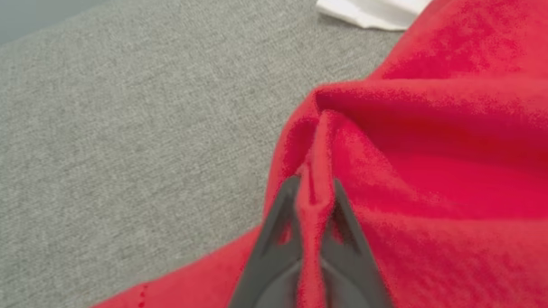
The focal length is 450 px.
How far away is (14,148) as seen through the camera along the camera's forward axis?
168 mm

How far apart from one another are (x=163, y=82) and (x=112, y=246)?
0.067m

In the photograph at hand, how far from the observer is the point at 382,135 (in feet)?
0.411

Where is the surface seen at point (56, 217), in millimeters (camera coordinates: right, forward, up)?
(-71, 146, -21)

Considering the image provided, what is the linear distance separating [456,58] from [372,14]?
0.150 feet

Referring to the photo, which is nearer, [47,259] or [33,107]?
[47,259]

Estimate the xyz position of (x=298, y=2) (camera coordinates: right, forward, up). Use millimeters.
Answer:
(10, 185, 63)

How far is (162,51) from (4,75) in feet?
0.240

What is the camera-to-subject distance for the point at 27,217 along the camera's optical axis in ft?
0.487

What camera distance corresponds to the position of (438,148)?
0.121 meters

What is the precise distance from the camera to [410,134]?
0.400 feet

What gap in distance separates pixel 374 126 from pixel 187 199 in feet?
0.204

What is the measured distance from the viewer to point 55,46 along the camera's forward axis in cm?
20.2

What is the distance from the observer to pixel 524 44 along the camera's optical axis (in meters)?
0.131

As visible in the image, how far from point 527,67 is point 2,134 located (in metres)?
0.187

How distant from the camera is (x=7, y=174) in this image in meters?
0.161

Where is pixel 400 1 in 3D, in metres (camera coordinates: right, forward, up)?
(0.046, 0.161, 0.056)

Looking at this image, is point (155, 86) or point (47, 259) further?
point (155, 86)

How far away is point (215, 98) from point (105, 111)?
0.044 meters

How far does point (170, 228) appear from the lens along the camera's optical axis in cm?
13.6

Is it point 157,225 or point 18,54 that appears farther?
point 18,54
